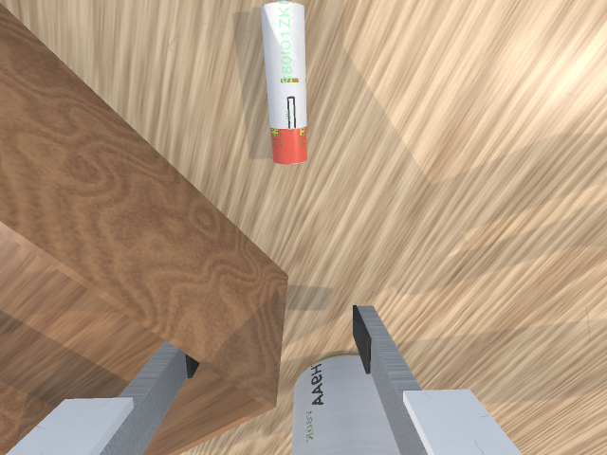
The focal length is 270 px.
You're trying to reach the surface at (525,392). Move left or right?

In this image, the surface at (525,392) sits on the gripper's right.

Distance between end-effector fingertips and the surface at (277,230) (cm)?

The gap from the gripper tips to the surface at (277,230) is around 4.5 cm.

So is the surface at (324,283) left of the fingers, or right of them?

With respect to the fingers, the surface at (324,283) is located on the right.

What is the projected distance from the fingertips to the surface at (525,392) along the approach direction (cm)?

The forward offset of the surface at (525,392) from the gripper's fingertips along the tool axis is 4.3 cm.

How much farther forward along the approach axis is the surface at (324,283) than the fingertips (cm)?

Measured along the approach axis, the fingertips are short of the surface at (324,283) by 1.6 cm.

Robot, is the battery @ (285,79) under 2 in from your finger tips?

no

